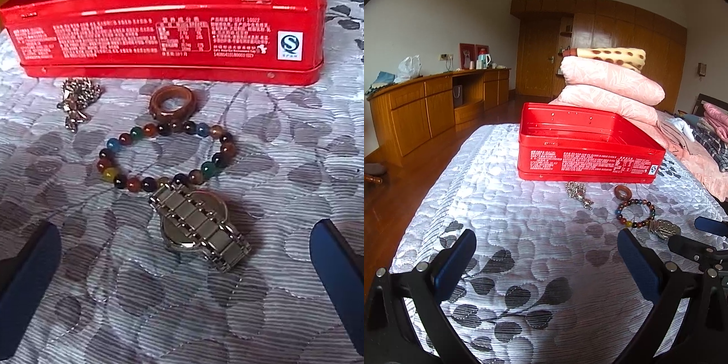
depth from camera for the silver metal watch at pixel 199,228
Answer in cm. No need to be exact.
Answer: 14 cm
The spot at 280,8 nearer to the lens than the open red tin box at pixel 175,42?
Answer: yes
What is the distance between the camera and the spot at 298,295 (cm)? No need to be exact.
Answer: 13 cm
